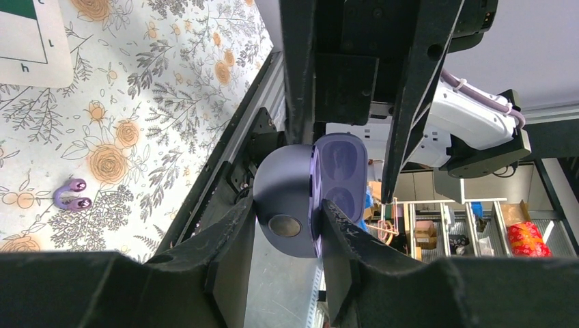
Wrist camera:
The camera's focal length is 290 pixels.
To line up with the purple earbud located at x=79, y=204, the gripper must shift left.
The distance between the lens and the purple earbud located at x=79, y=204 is 26.2cm.
